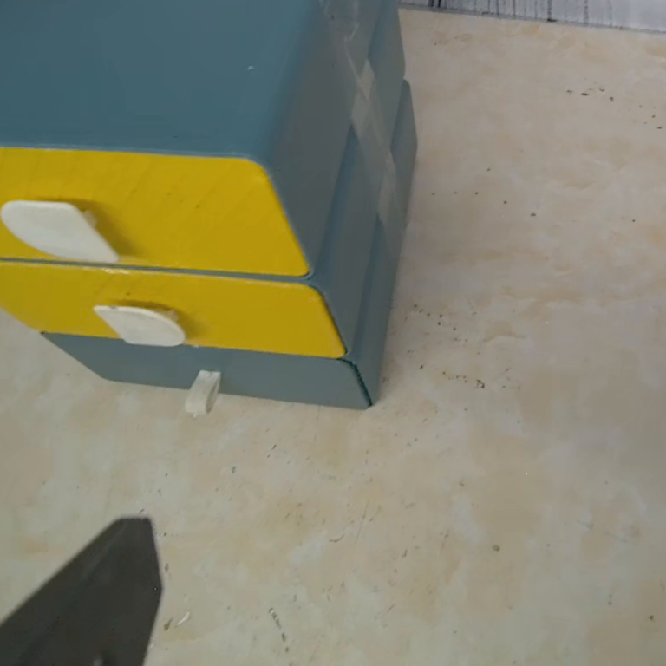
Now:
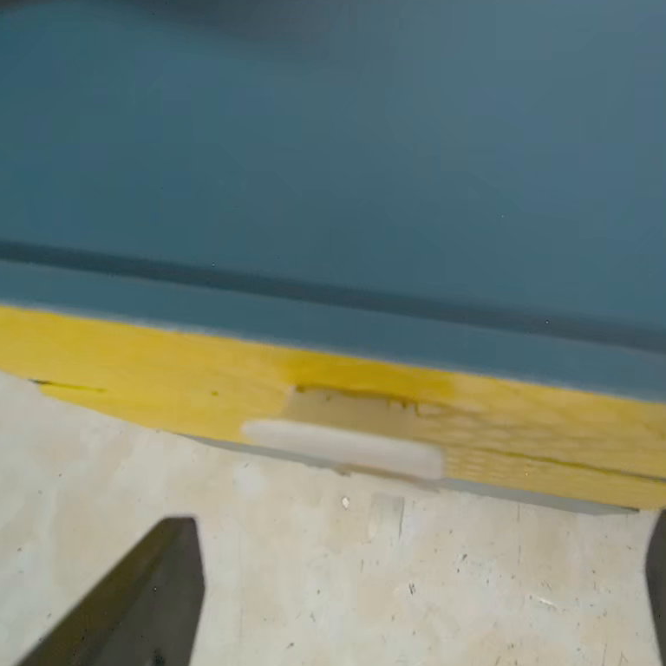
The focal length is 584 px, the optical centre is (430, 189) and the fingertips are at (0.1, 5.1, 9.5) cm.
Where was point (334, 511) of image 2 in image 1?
[185, 420]
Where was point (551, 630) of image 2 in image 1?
[329, 493]
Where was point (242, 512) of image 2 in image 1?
[119, 425]
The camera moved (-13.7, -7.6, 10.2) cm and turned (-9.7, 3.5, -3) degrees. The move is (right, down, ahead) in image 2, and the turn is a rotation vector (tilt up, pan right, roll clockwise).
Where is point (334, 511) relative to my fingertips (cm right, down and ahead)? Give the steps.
Same point in image 1: (185, 420)
Lens distortion: small
Without the rotation = (185, 420) rotated by (9.7, -3.5, 3) degrees = (146, 303)
Disparity in y = 303 − 511 = -208 px
Pixels from centre = 303 − 189 = 114 px
Depth = (focal length × move down − pixels from centre × move ahead) / disparity = (584 × (-7.6) − 114 × 10.2) / (-208) = (-4438.4 − 1162.8) / (-208) = -5601.2 / (-208) = 26.9 cm
Right of the camera ≈ -4.4 cm
Down from the camera ≈ 13.7 cm
Offset = (right, down, depth) − fingertips = (-4.4, 13.7, 26.9) − (0.1, 5.1, 9.5) = (-4.5, 8.6, 17.4) cm
Would closing now pinch that exact spot? no
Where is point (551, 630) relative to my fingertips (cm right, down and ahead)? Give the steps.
Same point in image 1: (329, 493)
Lens distortion: small
Without the rotation = (329, 493) rotated by (9.7, -3.5, 3) degrees = (288, 373)
Disparity in x = 288 − 551 = -263 px
Pixels from centre = 288 − 430 = -142 px
Depth = (focal length × move right − pixels from centre × move ahead) / disparity = (584 × (-13.7) − (-142) × 10.2) / (-263) = (-8000.8 − (-1448.4)) / (-263) = -6552.4 / (-263) = 24.9 cm
Right of the camera ≈ 5.2 cm
Down from the camera ≈ 17.5 cm
Offset = (right, down, depth) − fingertips = (5.2, 17.5, 24.9) − (0.1, 5.1, 9.5) = (5.1, 12.4, 15.4) cm
Would closing now pinch that exact spot? no
